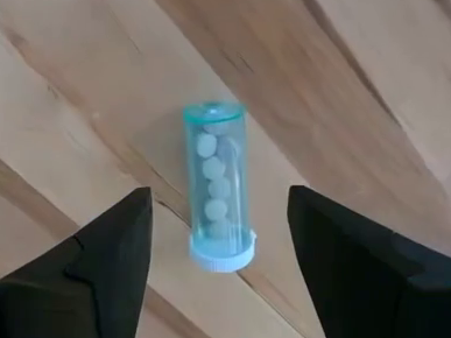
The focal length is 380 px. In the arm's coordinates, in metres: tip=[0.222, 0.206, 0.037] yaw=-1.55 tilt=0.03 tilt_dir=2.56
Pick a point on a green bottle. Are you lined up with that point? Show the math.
Green bottle: pixel (217, 185)
Spot straight below the gripper: (220, 145)
Error right in the picture ≈ 0.000 m
Error up in the picture ≈ -0.018 m
Picture right, in the arm's axes = (cos(yaw), sin(yaw)) = (cos(-1.55), sin(-1.55)) = (0.021, -1.000)
Picture up, in the arm's axes = (-sin(yaw), cos(yaw)) = (1.000, 0.021)
Move = error right · picture right + error up · picture up = 0.000 · (0.021, -1.000) + (-0.018) · (1.000, 0.021) = (-0.018, 0.000) m
New position = tip + move = (0.222, 0.206) + (-0.018, 0.000) = (0.204, 0.206) m
Distance to move = √((-0.018)² + 0.000²) = 0.018 m
Lined up (within 0.02 m)? 0.018 < 0.02, so yes
